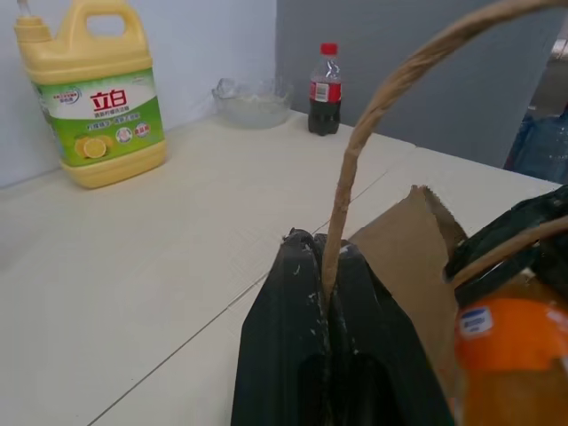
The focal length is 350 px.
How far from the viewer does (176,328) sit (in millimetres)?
316

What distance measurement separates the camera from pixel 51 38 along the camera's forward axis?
41.6 centimetres

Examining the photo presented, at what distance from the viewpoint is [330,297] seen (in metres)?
0.067

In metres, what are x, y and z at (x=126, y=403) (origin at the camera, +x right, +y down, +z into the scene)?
(-0.119, 0.146, 0.260)

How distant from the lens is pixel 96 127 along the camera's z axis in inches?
18.48

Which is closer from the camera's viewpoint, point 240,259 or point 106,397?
point 106,397

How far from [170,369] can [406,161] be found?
0.487m

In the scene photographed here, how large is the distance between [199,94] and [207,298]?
530 millimetres

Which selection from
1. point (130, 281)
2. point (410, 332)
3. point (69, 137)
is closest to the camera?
point (410, 332)

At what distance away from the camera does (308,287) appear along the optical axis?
0.066 meters

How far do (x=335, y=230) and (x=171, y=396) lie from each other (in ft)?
0.840

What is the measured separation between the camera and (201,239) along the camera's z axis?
423mm

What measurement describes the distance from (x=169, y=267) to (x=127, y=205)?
15.5cm

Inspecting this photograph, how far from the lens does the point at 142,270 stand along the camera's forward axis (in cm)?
37.8

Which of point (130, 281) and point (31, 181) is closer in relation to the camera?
point (130, 281)

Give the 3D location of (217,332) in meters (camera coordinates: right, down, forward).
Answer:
(-0.059, 0.109, 0.314)

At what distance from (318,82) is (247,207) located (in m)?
0.297

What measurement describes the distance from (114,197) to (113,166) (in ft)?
0.158

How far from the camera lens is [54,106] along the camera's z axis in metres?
0.435

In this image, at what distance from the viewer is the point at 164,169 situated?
57.4 cm

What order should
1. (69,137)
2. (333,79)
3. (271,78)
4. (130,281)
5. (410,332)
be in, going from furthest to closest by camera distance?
1. (271,78)
2. (333,79)
3. (69,137)
4. (130,281)
5. (410,332)

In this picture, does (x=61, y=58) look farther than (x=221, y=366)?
Yes

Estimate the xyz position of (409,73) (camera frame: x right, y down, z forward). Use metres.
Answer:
(0.022, -0.025, 0.061)
